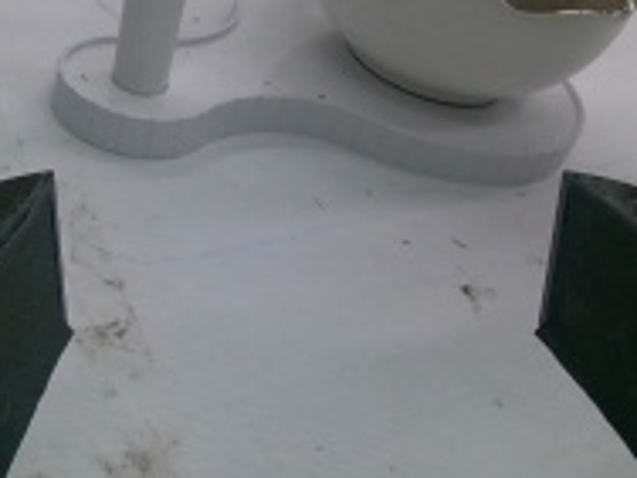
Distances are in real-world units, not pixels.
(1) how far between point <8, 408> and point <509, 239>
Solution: Around 22.4cm, point to point.
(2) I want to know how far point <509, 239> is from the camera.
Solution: Close to 27.9cm.
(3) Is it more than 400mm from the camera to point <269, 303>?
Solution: No.
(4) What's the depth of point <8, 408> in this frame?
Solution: About 8.1cm.
